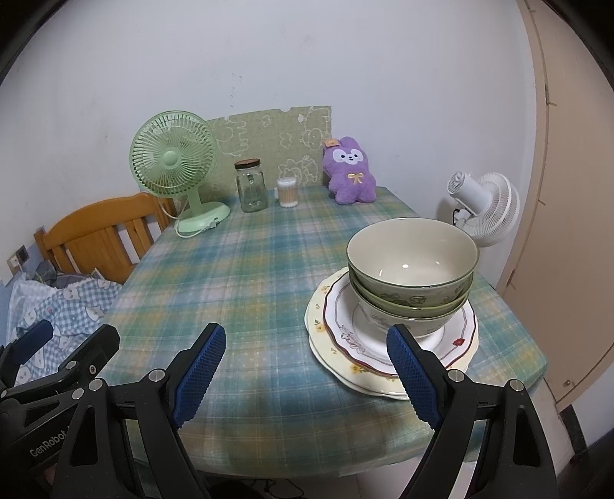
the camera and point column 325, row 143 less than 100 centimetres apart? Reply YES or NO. YES
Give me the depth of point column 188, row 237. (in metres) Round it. The camera is 0.54 metres from point column 188, row 237.
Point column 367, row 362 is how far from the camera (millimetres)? Maybe 195 millimetres.
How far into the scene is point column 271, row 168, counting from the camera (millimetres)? Close to 705 millimetres.
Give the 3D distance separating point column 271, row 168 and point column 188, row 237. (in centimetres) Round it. Roughly 34 centimetres.
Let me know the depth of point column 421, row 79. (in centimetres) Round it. Estimated at 55 centimetres.
